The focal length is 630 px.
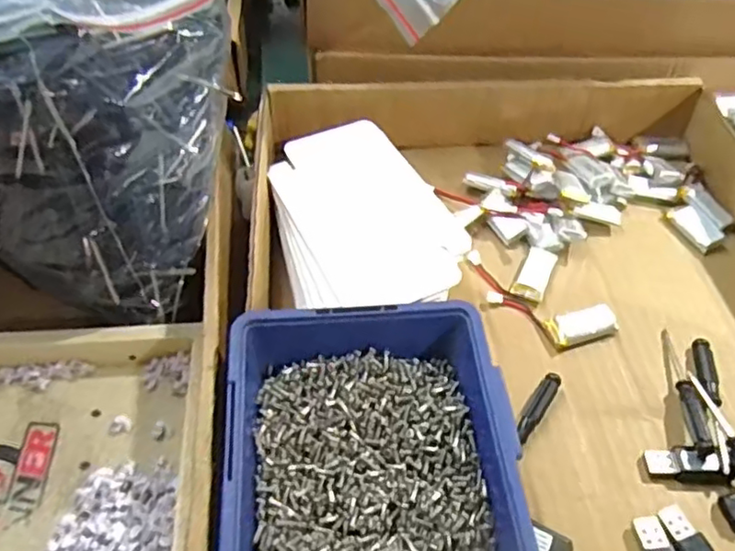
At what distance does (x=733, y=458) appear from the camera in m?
0.320

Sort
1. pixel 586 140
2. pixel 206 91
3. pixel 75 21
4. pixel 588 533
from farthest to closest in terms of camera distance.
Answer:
pixel 586 140, pixel 206 91, pixel 588 533, pixel 75 21

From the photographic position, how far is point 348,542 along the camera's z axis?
0.269 meters

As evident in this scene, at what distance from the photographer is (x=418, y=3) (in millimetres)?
388

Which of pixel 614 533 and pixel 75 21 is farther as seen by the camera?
pixel 614 533

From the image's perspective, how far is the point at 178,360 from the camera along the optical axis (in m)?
0.350

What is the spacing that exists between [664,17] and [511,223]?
0.220 meters

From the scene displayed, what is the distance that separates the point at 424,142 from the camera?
49.9 cm

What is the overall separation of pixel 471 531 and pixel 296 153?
0.279m

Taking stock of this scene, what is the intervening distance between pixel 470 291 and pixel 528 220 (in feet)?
0.234

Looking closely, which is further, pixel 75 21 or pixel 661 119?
pixel 661 119

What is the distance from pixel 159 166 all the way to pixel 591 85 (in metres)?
0.332

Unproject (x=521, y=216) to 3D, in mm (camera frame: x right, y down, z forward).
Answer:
(107, -41, 434)

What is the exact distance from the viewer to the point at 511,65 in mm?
499

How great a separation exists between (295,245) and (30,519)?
0.645 ft

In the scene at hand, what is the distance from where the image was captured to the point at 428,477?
0.935 feet

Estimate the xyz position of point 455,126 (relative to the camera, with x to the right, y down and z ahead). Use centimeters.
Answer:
(7.0, -11.7, 49.5)

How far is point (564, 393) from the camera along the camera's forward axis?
0.354 metres

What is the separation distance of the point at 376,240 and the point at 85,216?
0.525 feet

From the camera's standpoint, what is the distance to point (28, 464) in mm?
315

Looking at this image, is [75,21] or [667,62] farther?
[667,62]

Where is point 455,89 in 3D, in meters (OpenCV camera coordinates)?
(0.067, -0.141, 0.476)

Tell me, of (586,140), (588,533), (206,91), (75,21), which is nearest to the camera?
(75,21)
